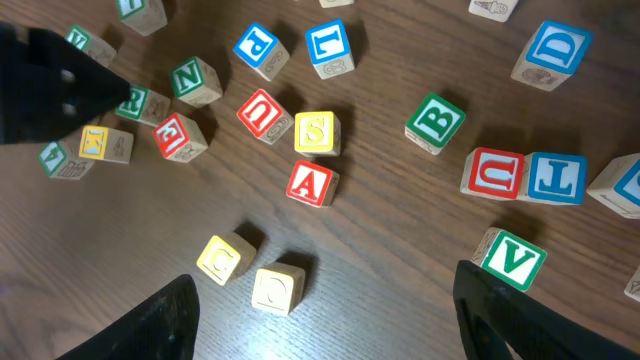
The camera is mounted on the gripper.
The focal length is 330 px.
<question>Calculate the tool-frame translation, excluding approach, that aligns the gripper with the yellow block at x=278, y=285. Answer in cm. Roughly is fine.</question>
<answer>left: 3 and down: 10</answer>
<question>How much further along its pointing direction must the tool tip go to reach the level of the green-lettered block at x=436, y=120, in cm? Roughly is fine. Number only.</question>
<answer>15</answer>
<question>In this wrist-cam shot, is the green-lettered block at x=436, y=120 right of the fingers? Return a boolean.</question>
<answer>true</answer>
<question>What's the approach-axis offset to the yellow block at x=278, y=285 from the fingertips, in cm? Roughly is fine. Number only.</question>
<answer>11</answer>
